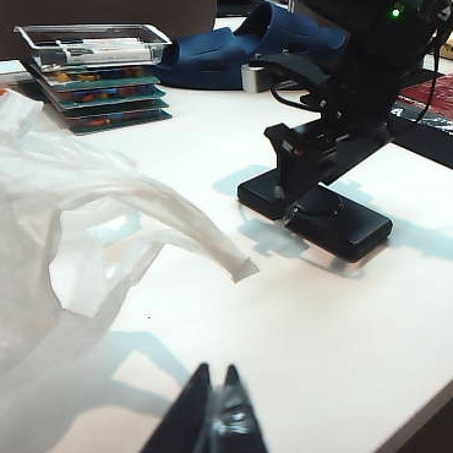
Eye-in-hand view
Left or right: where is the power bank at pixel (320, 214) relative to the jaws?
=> right
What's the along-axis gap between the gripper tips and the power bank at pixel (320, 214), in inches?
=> 13.9
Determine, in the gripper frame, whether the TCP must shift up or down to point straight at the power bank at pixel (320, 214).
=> down
